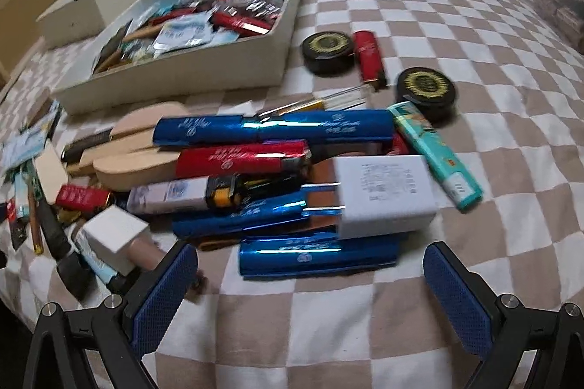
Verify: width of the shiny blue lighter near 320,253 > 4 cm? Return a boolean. False
